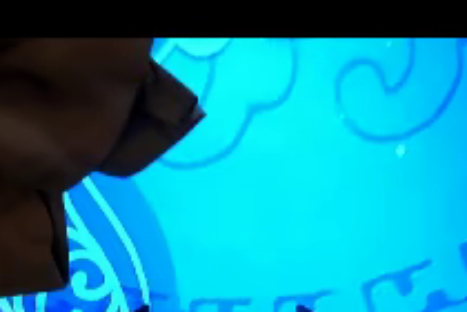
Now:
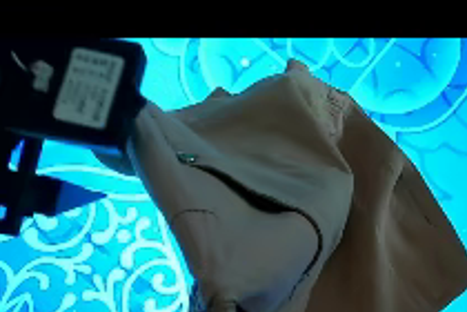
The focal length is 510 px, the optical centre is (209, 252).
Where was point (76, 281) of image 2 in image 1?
out of view
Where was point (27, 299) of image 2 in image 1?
out of view
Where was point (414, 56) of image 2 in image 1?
out of view
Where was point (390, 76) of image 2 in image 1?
out of view
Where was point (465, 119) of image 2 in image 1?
out of view
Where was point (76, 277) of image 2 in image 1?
out of view
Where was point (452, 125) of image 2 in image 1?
out of view
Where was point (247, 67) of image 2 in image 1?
out of view
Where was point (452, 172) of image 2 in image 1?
out of view
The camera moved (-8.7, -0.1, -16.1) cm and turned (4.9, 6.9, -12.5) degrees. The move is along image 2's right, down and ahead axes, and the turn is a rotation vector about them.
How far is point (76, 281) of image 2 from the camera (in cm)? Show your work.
Match in image 1: out of view, so can't triangulate
Depth by eye ≈ 49.3 cm
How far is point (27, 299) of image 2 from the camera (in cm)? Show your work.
Match in image 1: out of view, so can't triangulate
Depth by eye ≈ 48.7 cm
